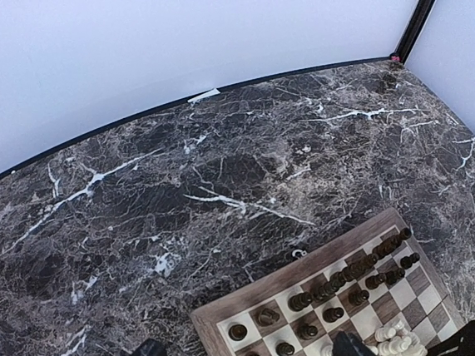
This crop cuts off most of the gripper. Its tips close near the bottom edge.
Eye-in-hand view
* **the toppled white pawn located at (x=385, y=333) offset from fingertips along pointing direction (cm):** 12
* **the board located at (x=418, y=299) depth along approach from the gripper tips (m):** 0.15
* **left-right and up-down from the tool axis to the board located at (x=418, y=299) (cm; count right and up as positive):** (21, -14)
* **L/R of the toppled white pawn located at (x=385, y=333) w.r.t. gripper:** right
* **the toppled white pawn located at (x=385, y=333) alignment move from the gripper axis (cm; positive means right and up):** (15, -15)
